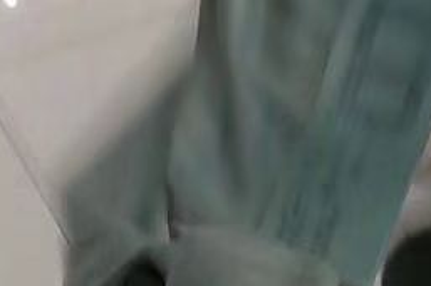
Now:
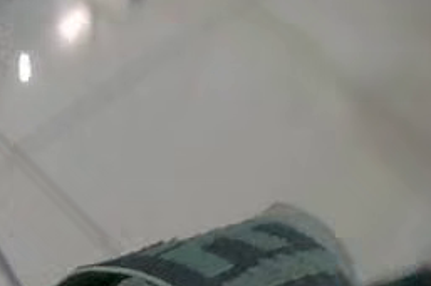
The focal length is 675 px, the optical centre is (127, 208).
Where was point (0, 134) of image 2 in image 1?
out of view
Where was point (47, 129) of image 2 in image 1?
[12, 54]
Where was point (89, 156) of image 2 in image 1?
[46, 93]
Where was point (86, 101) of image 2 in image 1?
[59, 37]
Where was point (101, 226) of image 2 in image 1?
[38, 166]
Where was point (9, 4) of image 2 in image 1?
out of view
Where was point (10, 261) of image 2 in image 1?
out of view
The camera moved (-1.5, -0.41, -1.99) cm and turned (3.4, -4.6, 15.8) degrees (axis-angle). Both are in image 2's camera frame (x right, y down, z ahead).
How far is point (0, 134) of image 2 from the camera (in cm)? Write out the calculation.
Same point in image 1: out of view, so can't triangulate
Estimated depth: about 102.1 cm
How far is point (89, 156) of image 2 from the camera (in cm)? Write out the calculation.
Same point in image 1: (46, 93)
Lens distortion: small
Without the rotation = (46, 93) rotated by (-3.4, 4.6, -15.8) degrees = (78, 153)
Shift in x = 78 - 89 = -11 px
Pixels from centre = 78 - 127 = -49 px
Depth = (focal length * move right - pixels from centre * move ahead) / shift = (675 * (-1.5) - (-49) * (-1.99)) / (-11) = (-1012.5 - 97.51) / (-11) = -1110.01 / (-11) = 100.9 cm
